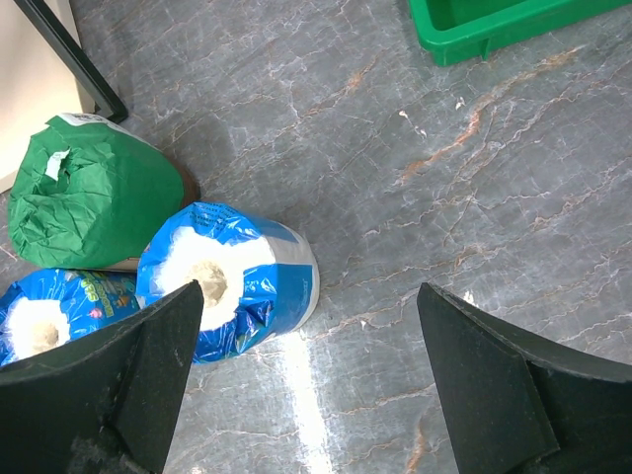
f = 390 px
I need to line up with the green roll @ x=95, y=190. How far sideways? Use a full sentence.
I need to move sideways to line up with the green roll @ x=95, y=190, and the move is 15.6 centimeters to the left.

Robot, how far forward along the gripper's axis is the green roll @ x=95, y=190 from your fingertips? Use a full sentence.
Ignoring sideways offset, the green roll @ x=95, y=190 is ahead of the fingertips along the tool axis by 12.7 centimeters.

